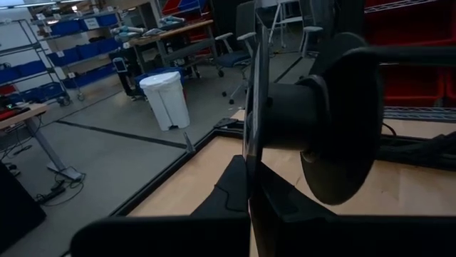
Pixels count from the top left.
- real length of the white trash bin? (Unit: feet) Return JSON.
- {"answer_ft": 2.0}
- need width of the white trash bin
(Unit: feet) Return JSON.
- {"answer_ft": 1.2}
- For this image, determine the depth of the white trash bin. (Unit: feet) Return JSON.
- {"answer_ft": 8.0}
